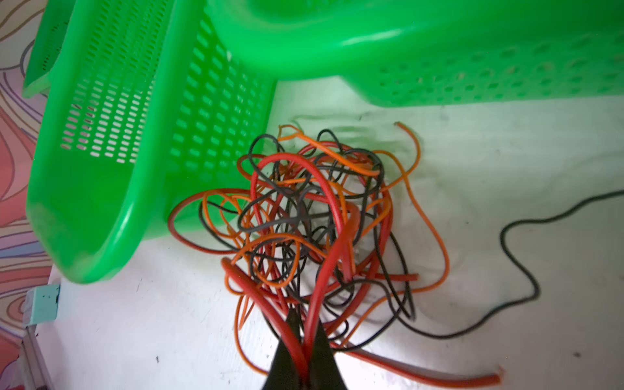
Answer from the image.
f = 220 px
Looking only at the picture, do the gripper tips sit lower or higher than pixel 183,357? Higher.
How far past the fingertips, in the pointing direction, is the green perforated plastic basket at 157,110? 3.6 cm.
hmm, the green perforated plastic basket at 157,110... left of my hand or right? Left.
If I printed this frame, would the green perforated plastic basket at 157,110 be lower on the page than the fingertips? No.
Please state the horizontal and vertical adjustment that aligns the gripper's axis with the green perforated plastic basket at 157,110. Left by 5.8 cm, up by 7.6 cm.
